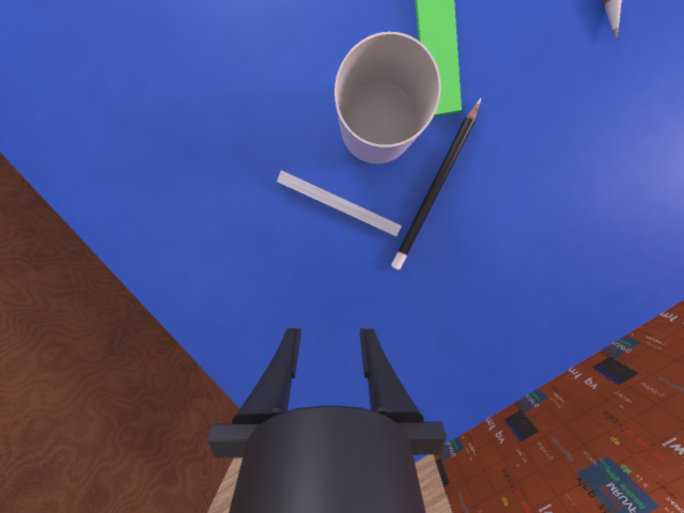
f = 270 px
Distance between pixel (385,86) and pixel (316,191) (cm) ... 8.4
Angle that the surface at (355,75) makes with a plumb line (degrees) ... 0
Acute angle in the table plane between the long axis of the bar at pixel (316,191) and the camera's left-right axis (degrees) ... 24
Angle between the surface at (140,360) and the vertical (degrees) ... 0
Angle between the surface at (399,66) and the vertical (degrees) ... 0
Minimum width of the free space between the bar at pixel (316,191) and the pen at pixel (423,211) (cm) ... 0.7
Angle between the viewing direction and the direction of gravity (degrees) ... 10
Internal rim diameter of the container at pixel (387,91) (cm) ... 5.1
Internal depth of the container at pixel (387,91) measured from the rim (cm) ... 5.0
